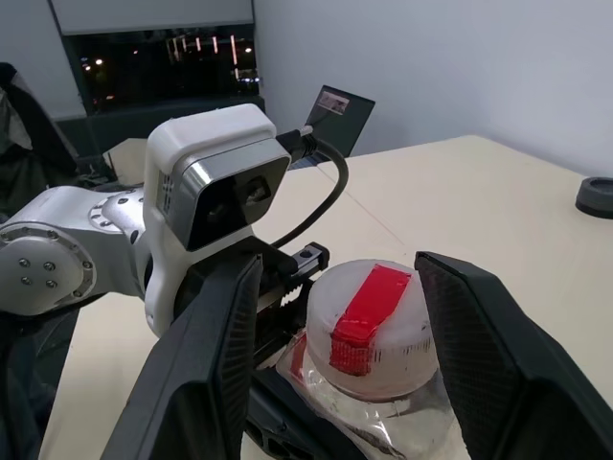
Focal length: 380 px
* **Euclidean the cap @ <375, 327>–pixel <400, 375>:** 0.6 inches
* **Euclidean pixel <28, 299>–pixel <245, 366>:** 8.0 inches
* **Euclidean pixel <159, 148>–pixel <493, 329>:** 4.5 inches
